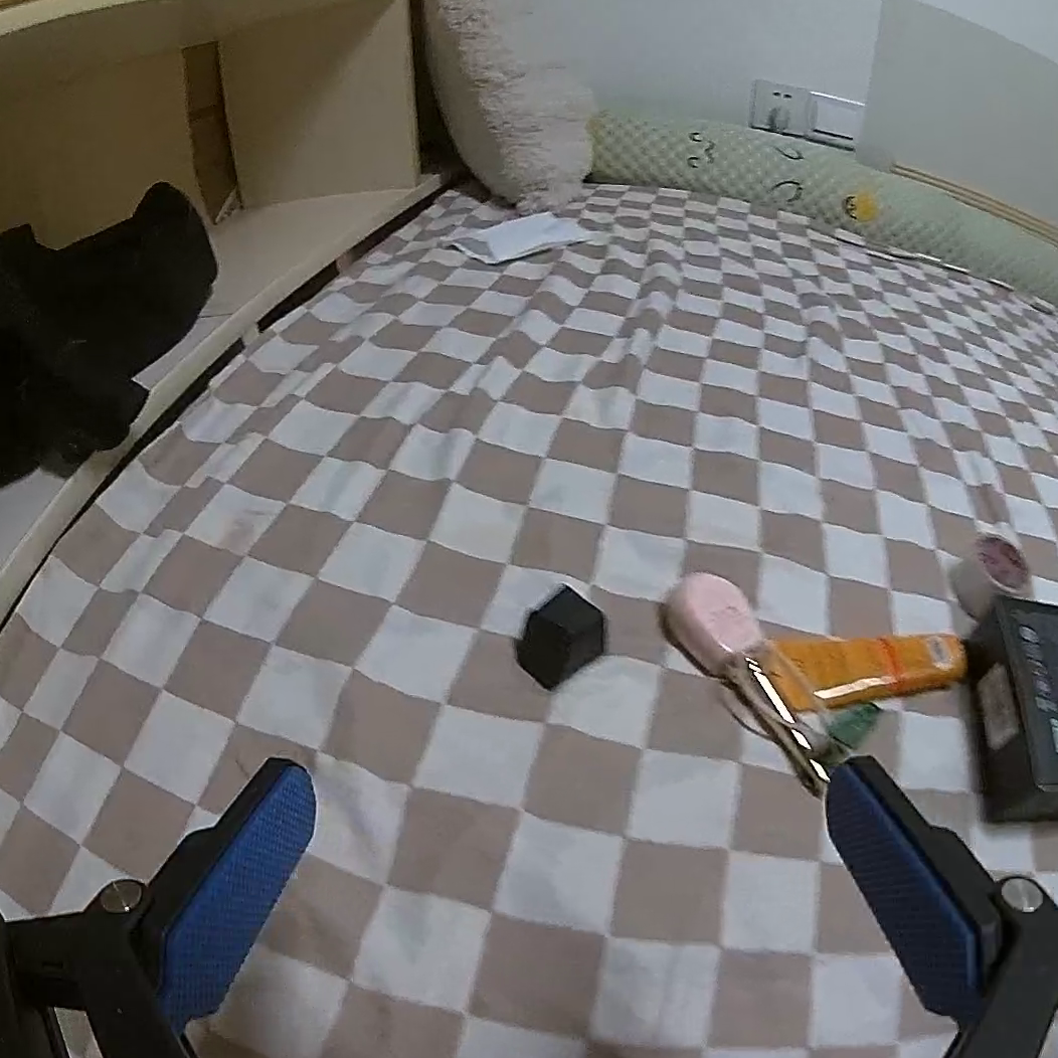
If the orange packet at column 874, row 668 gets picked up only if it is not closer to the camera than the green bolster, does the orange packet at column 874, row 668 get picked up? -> No
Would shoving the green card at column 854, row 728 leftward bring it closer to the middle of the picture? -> Yes
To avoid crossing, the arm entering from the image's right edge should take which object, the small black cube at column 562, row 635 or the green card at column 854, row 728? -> The green card
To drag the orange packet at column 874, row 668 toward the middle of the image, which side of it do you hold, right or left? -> Left
